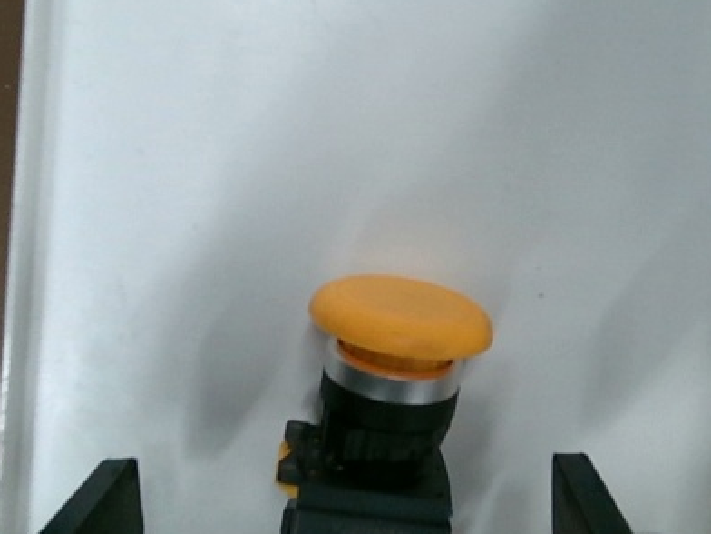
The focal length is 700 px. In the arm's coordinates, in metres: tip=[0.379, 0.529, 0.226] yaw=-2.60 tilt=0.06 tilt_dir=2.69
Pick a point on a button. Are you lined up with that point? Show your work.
Button: pixel (383, 409)
Where the gripper would land: (349, 392)
Gap right in the image ~ 0.009 m
Gap up in the image ~ -0.004 m
Image right, in the arm's axes = (cos(yaw), sin(yaw)) = (cos(-2.60), sin(-2.60)) = (-0.857, -0.516)
Image up, in the arm's axes = (-sin(yaw), cos(yaw)) = (0.516, -0.857)
Move = gap right * image right + gap up * image up = 0.009 * (-0.857, -0.516) + (-0.004) * (0.516, -0.857) = (-0.010, -0.001) m
Goal = tip + move = (0.379, 0.529) + (-0.010, -0.001) = (0.369, 0.528) m
Length of the move = sqrt((-0.010)**2 + (-0.001)**2) = 0.010 m
Lined up (within 0.02 m)? 0.010 < 0.02, so yes
